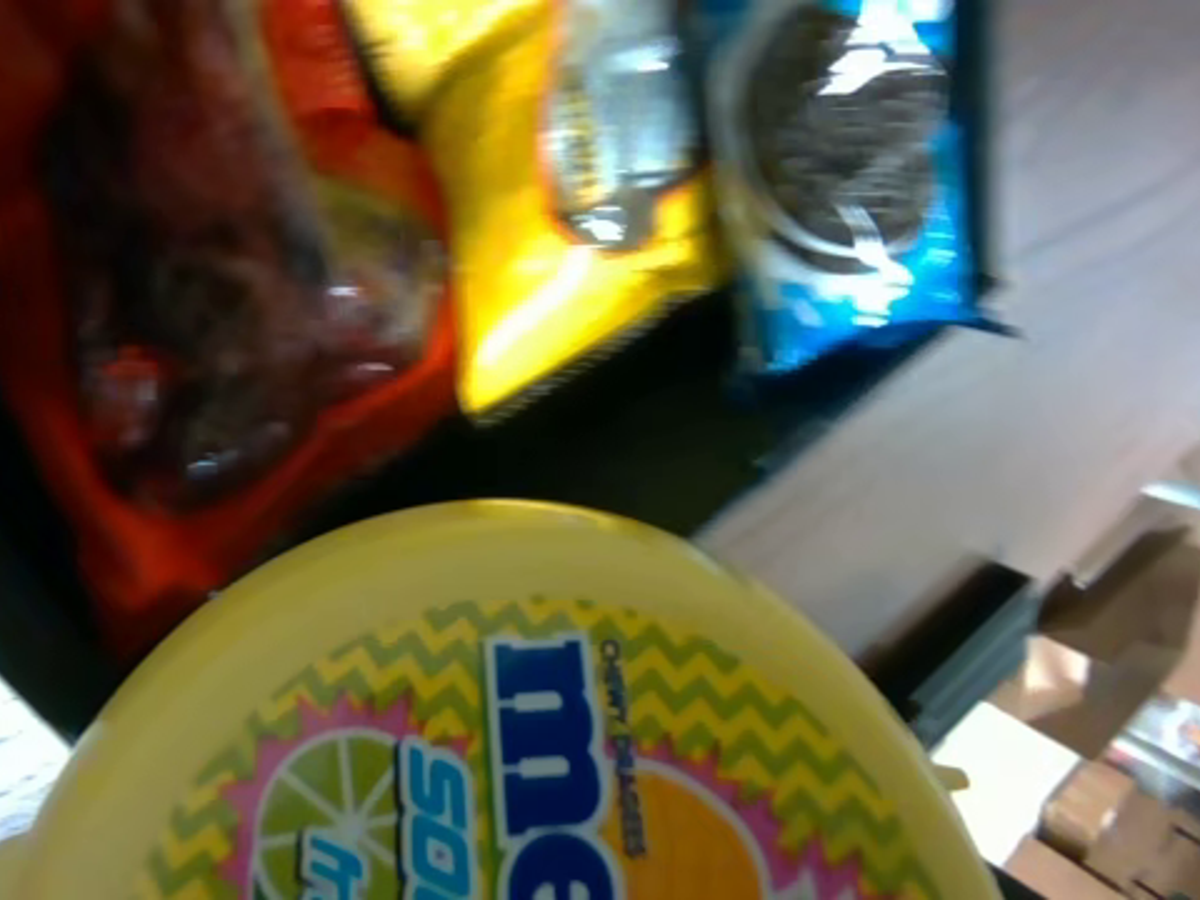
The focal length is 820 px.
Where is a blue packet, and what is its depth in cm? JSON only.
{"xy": [836, 136], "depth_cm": 13.4}
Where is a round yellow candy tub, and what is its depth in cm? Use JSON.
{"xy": [491, 703], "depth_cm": 6.7}
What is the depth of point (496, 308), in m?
0.147
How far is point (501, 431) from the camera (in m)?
0.166
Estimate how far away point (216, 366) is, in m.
0.127
